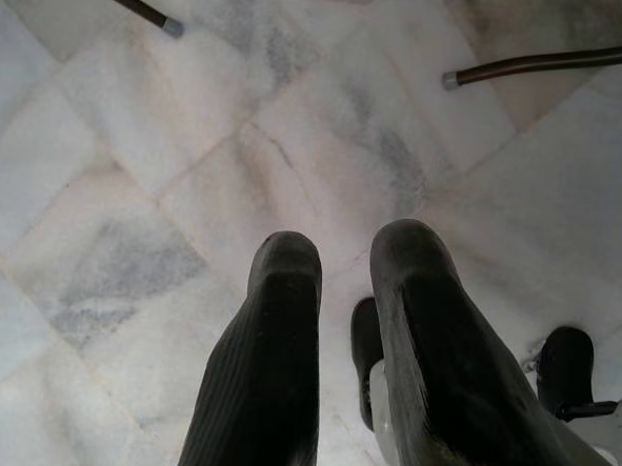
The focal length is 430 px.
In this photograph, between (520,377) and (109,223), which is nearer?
(520,377)

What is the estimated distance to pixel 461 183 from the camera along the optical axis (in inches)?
25.73

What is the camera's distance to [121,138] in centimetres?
68.7

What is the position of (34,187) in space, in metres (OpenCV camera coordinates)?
(-0.445, -0.073, 0.692)

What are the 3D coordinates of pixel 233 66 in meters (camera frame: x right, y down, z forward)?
(-0.123, -0.264, 0.682)

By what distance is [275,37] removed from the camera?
68.1 centimetres

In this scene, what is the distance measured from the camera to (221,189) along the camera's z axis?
673mm

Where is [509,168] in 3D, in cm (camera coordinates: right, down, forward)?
(30.5, -9.8, 65.0)

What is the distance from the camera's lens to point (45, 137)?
0.69 metres

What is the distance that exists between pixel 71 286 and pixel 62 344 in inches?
3.60

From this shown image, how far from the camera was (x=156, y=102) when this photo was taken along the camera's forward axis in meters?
0.69

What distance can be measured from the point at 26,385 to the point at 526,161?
0.85 m

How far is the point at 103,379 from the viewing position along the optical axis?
67.0 centimetres

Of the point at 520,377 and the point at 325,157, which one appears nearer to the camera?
the point at 520,377

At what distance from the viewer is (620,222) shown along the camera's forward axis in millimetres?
636

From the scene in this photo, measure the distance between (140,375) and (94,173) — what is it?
32.7 centimetres

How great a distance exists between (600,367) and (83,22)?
0.98m

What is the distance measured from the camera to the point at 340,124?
2.193 ft

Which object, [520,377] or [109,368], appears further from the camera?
[109,368]

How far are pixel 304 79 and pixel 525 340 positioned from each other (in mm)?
525

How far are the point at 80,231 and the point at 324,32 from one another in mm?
501
